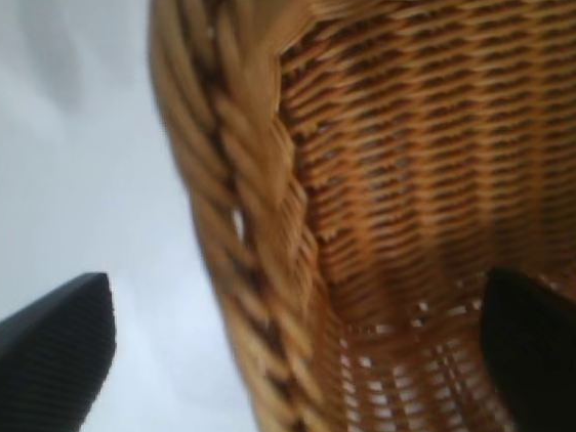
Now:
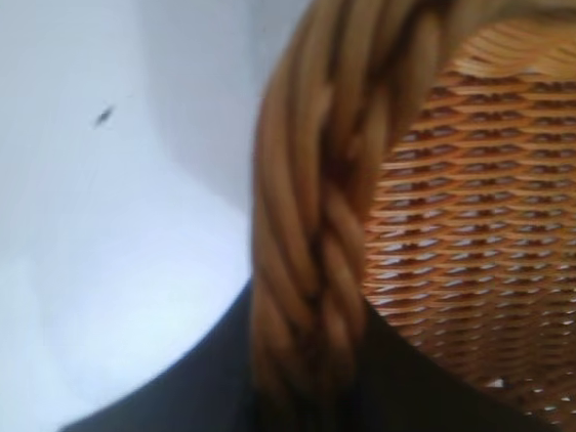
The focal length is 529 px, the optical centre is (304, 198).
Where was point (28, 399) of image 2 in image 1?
[152, 375]
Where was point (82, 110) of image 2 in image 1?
hidden
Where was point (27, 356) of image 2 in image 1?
[150, 329]
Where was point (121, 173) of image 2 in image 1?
hidden
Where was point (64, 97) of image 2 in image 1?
hidden
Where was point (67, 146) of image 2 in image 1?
hidden
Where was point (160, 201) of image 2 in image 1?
hidden
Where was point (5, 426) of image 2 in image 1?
[130, 404]
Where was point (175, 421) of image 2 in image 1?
on the gripper
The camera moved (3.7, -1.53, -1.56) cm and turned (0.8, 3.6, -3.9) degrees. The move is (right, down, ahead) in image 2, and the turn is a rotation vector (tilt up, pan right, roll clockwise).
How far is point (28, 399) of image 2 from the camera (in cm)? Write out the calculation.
Match in image 1: (152, 375)
Lens distortion: small
With the camera's turn undone = (152, 375) rotated by (-0.8, -3.6, 3.9) degrees = (102, 375)
Disparity in x = 102 − 28 = 74 px
Pixels from centre = 102 − 304 = -202 px
Depth = (focal length × move right − pixels from centre × move ahead) / disparity = (529 × 3.7 − (-202) × (-1.56)) / 74 = (1957.3 − 315.12) / 74 = 1642.18 / 74 = 22.2 cm
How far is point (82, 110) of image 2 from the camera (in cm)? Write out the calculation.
Match in image 1: hidden, so can't triangulate
Depth by eye ≈ 18.9 cm
